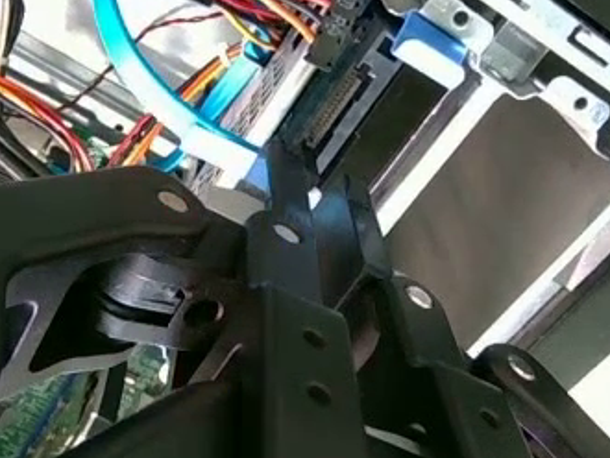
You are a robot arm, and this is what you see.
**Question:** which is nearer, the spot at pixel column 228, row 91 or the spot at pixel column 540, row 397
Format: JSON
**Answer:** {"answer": "spot at pixel column 540, row 397"}

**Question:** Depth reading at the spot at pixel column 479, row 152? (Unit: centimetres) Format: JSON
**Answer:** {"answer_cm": 30.1}

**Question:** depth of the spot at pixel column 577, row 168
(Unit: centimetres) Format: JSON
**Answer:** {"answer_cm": 21.5}

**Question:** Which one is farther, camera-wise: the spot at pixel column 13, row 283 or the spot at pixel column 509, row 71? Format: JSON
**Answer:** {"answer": "spot at pixel column 509, row 71"}

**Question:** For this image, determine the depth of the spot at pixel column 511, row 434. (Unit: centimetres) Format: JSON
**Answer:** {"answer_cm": 9.4}

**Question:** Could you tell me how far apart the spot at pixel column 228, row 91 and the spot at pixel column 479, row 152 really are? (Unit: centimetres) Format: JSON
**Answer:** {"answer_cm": 11.3}

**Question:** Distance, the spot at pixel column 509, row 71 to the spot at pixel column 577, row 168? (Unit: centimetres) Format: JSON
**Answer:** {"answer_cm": 5.7}

